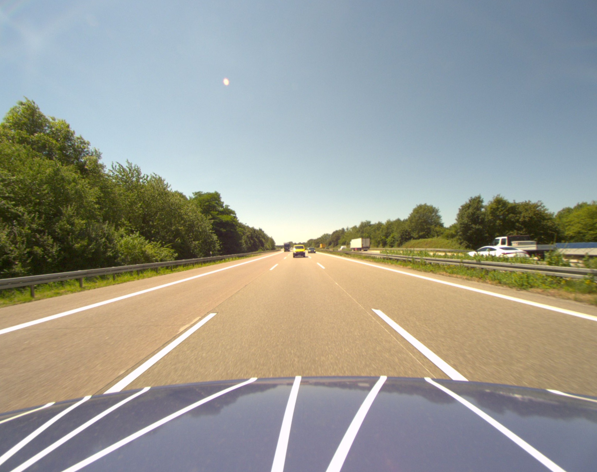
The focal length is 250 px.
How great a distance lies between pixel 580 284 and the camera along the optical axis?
24.0 feet

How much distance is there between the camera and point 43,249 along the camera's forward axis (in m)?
14.6

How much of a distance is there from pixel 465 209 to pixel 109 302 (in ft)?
215

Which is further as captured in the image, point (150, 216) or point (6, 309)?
point (150, 216)

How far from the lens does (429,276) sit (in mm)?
12866

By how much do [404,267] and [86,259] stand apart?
69.5 feet

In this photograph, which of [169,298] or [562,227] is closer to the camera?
[169,298]

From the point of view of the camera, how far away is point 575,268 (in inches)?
309

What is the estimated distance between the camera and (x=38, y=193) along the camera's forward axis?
17556mm

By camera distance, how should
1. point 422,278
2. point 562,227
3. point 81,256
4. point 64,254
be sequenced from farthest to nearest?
point 562,227, point 81,256, point 64,254, point 422,278

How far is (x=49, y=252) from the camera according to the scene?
571 inches

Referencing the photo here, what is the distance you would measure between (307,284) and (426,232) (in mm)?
69896

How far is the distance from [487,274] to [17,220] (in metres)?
25.2

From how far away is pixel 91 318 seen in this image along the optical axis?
6.30 m

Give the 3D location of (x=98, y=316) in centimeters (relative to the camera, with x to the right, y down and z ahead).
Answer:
(-518, 211, 641)

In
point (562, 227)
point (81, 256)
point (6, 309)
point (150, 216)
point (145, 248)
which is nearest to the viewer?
point (6, 309)

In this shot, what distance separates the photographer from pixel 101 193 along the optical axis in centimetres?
2459

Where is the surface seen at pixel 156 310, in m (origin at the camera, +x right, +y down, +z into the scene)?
(-3.99, 2.10, 6.96)

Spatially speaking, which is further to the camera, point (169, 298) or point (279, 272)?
point (279, 272)

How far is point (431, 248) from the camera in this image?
59.2m

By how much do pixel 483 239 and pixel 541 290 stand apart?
56024mm

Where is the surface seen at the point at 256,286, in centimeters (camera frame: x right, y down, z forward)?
(-181, 218, 1064)

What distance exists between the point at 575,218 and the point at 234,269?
213 feet
